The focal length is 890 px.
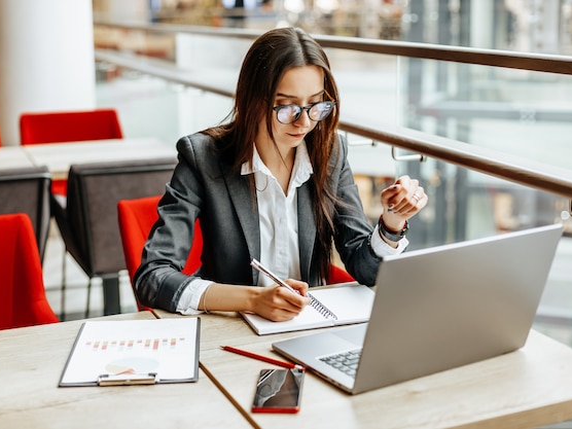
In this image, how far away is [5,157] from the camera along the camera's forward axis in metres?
4.26

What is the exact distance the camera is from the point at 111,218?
361 centimetres

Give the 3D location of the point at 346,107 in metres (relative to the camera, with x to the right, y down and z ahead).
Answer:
(0.30, -0.53, 4.38)

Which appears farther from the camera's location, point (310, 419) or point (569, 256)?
point (569, 256)

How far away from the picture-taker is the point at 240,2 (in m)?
19.2

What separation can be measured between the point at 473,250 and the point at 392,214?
2.07 ft

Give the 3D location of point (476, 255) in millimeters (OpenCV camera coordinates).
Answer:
(315, 68, 1471)

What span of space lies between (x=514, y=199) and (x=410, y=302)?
1574 centimetres

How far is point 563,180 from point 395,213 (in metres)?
0.43

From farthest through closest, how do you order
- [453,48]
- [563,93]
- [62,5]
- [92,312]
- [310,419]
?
[563,93] → [62,5] → [92,312] → [453,48] → [310,419]

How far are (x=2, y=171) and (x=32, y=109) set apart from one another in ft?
8.03

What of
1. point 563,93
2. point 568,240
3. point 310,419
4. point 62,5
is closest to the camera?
point 310,419

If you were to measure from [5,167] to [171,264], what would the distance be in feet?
7.21

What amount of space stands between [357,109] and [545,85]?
10161 mm

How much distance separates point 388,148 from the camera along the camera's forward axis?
11.2ft

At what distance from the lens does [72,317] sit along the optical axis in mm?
4361

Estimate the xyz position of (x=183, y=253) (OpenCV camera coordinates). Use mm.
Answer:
(-250, 96, 2167)

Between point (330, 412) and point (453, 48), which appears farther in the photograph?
point (453, 48)

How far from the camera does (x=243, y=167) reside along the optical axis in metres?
2.25

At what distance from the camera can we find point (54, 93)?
563 cm

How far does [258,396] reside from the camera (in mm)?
1500

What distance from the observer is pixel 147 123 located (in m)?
6.61

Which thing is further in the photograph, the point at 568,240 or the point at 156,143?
the point at 568,240
